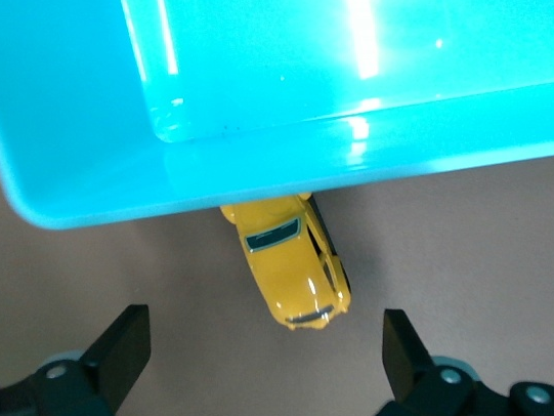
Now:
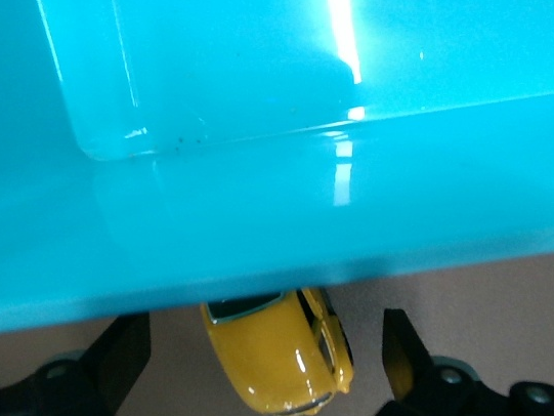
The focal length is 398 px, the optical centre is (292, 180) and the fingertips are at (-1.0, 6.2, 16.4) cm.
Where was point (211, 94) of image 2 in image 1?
[249, 94]
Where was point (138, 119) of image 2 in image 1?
[195, 112]
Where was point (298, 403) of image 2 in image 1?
[307, 312]
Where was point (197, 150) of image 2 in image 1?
[237, 134]
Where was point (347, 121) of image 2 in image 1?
[364, 109]
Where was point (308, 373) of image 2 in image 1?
[316, 291]
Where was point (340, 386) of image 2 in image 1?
[341, 307]
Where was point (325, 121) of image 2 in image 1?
[344, 109]
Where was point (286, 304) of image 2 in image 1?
[301, 239]
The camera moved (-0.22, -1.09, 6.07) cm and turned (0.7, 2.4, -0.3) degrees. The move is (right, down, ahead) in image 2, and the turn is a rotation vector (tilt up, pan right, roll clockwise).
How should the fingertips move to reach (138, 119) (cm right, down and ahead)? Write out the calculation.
Same point in image 1: (195, 112)
Lens distortion: small
Corrected for the turn = (195, 112) rotated by (-0.7, -2.4, 0.3) degrees = (178, 116)
Parallax in x = 178 - 138 = 40 px
Pixels from centre = 178 - 292 = -114 px
Depth = (focal length * move right - pixels from centre * move ahead) / parallax = (398 * (-0.22) - (-114) * 6.07) / 40 = (-87.56 - (-691.98)) / 40 = 604.42 / 40 = 15.1 cm
Right of the camera = (x - centre x) * depth / focal length = (138 - 292) * 15.1 / 398 = -5.8 cm
Down from the camera = (y - centre y) * depth / focal length = (119 - 180) * 15.1 / 398 = -2.3 cm
Offset = (right, down, depth) - fingertips = (-5.8, -2.3, 15.1) - (-1.0, 6.2, 16.4) = (-4.8, -8.5, -1.3) cm
Between the fingers? no
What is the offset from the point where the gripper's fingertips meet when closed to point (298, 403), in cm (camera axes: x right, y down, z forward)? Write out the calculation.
Same point in image 1: (307, 312)
Lens distortion: small
Corrected for the turn = (307, 312) rotated by (-0.7, -2.4, 0.3) degrees = (290, 317)
Parallax in y = 317 - 403 = -86 px
Pixels from centre = 317 - 180 = 137 px
Depth = (focal length * move down - pixels from centre * move ahead) / parallax = (398 * (-1.09) - 137 * 6.07) / (-86) = (-433.82 - 831.59) / (-86) = -1265.41 / (-86) = 14.7 cm
Right of the camera = (x - centre x) * depth / focal length = (298 - 292) * 14.7 / 398 = 0.2 cm
Down from the camera = (y - centre y) * depth / focal length = (403 - 180) * 14.7 / 398 = 8.2 cm
Offset = (right, down, depth) - fingertips = (0.2, 8.2, 14.7) - (-1.0, 6.2, 16.4) = (1.2, 2.0, -1.7) cm
Between the fingers? no
